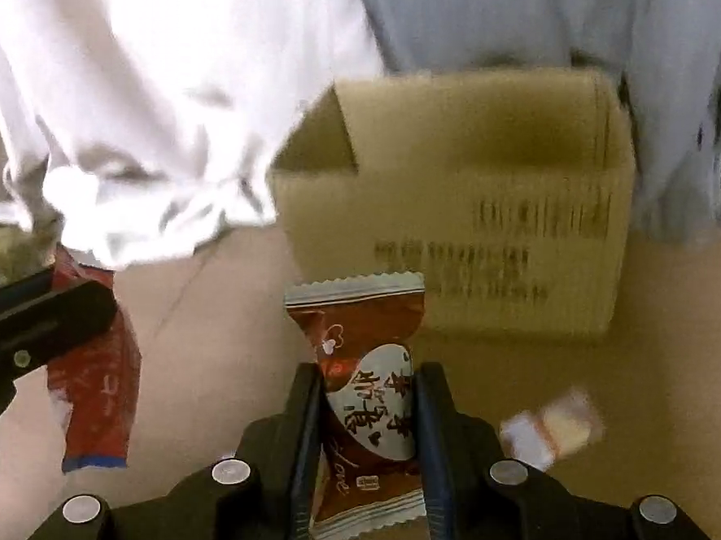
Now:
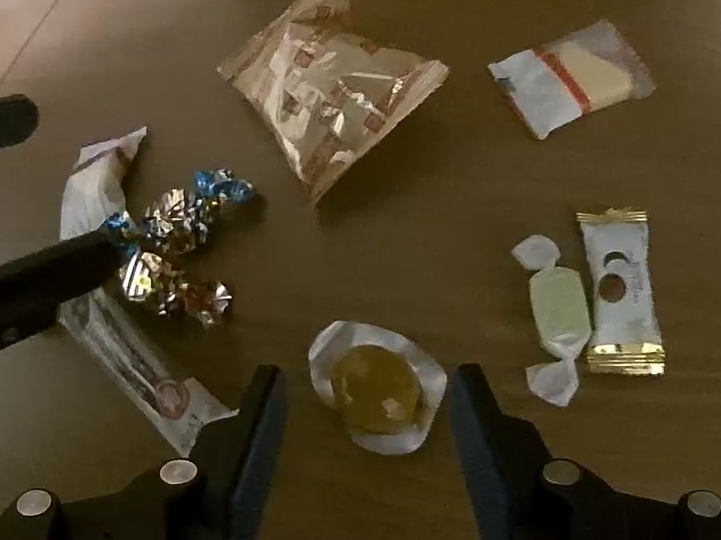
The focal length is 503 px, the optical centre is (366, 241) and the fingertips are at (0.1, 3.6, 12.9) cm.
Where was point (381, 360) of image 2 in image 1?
out of view
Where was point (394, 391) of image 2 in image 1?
out of view
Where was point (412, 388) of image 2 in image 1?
out of view
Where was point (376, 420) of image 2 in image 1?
out of view
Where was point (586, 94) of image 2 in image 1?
[558, 445]
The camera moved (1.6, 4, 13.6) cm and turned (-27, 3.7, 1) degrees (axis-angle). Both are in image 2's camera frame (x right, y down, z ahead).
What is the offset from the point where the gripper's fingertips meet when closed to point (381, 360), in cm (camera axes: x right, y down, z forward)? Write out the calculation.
Match in image 1: out of view, so can't triangulate
Depth by eye ≈ 14.7 cm
Right of the camera = (x − centre x) × depth / focal length = (381 − 366) × 14.7 / 503 = 0.4 cm
Down from the camera = (y − centre y) × depth / focal length = (360 − 241) × 14.7 / 503 = 3.5 cm
Offset = (right, down, depth) − fingertips = (0.4, 3.5, 14.7) − (0.1, 3.6, 12.9) = (0.3, -0.1, 1.8) cm
Would closing now pinch that exact spot? no
